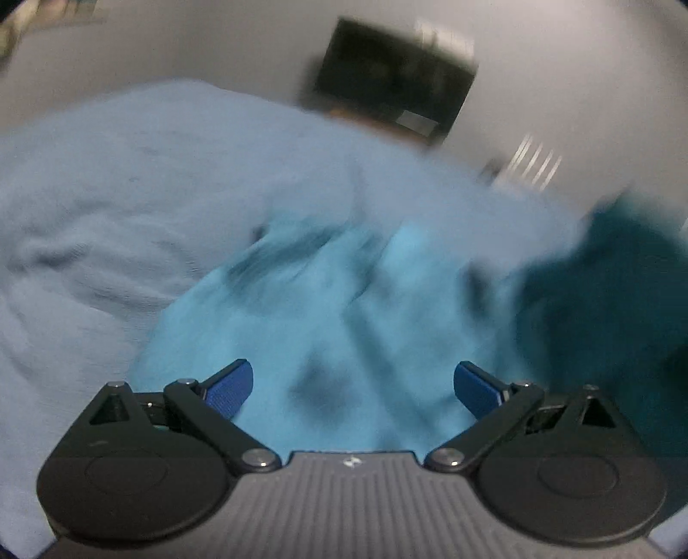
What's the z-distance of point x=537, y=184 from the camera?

169.9 centimetres

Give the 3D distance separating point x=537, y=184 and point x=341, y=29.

148.1 centimetres

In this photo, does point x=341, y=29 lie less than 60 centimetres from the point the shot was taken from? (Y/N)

N

